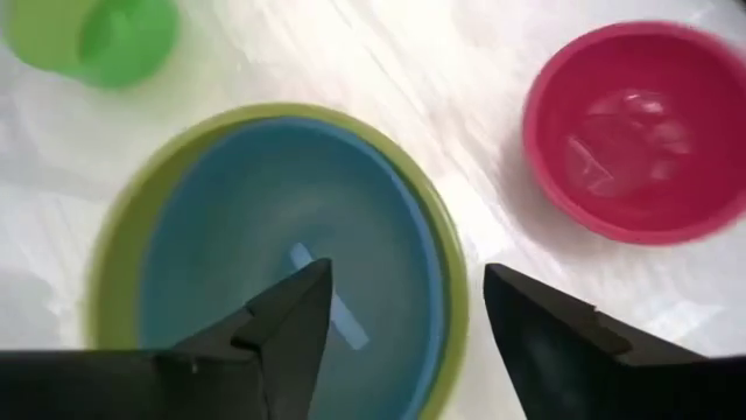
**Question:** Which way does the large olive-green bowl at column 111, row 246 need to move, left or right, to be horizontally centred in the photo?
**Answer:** right

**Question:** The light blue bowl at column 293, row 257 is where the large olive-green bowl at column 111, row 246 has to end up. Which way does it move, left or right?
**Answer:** right

